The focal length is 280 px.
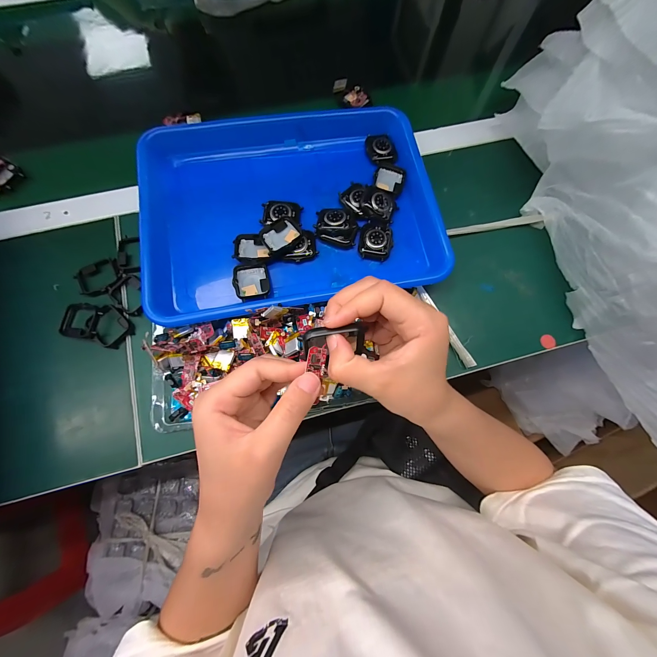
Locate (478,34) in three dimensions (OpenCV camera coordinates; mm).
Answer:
(669, -1313, 1252)

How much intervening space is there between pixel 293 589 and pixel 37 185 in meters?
0.567

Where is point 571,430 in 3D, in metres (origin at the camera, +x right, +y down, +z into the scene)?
(0.566, 0.239, 0.653)

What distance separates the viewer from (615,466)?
0.603 m

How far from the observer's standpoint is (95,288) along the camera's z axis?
0.320 m

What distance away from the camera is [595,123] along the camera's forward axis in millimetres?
264

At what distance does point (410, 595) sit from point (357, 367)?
162 millimetres

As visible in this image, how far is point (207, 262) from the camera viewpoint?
0.311 meters

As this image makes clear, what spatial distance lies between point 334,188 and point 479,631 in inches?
15.58

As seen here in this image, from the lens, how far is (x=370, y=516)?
0.278 m

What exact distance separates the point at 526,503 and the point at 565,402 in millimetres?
541

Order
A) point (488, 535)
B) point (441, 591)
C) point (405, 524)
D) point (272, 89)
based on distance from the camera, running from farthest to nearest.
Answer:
1. point (272, 89)
2. point (405, 524)
3. point (488, 535)
4. point (441, 591)

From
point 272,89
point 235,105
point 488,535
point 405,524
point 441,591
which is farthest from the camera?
point 272,89

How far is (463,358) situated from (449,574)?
0.624ft

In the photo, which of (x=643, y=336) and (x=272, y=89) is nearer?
(x=643, y=336)

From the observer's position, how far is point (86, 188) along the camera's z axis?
0.439 m

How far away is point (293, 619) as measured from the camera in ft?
0.602

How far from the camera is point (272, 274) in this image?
30.9cm

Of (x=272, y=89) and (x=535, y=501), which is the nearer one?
(x=535, y=501)

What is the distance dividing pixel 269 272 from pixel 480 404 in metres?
0.655

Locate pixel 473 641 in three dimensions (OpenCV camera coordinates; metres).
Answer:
(0.081, 0.175, 0.157)

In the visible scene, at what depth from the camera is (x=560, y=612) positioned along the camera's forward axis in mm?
165

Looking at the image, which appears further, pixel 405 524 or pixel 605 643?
pixel 405 524
